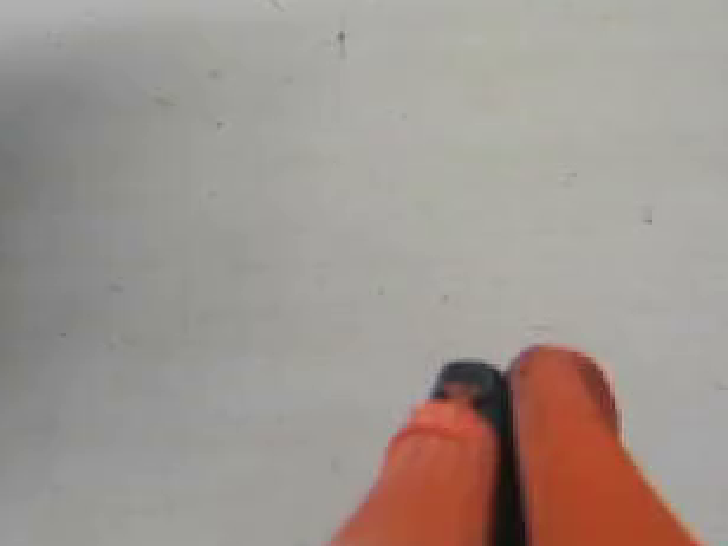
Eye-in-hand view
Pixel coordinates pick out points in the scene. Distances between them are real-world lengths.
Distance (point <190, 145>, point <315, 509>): 186 mm.
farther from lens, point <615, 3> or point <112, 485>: Point <615, 3>.
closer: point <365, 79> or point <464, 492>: Point <464, 492>.
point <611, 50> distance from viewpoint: 484 mm.
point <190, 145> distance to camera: 468 mm.
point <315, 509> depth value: 331 mm.
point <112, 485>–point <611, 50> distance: 268 mm.
